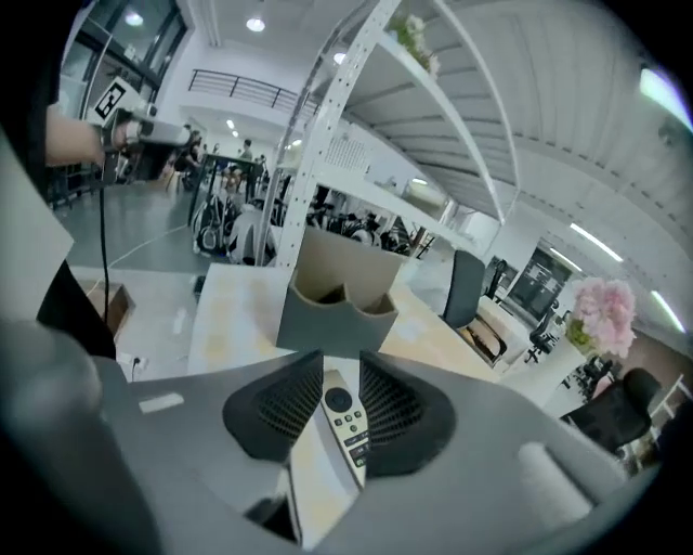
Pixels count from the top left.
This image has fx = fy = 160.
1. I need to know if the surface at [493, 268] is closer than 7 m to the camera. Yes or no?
Yes
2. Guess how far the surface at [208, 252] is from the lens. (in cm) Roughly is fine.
105 cm
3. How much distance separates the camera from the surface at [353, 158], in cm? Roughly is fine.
68 cm
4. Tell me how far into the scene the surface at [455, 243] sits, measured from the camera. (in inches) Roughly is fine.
35 in
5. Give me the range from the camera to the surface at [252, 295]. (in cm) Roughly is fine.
29 cm
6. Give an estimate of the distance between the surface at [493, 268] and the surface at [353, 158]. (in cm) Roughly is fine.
541 cm
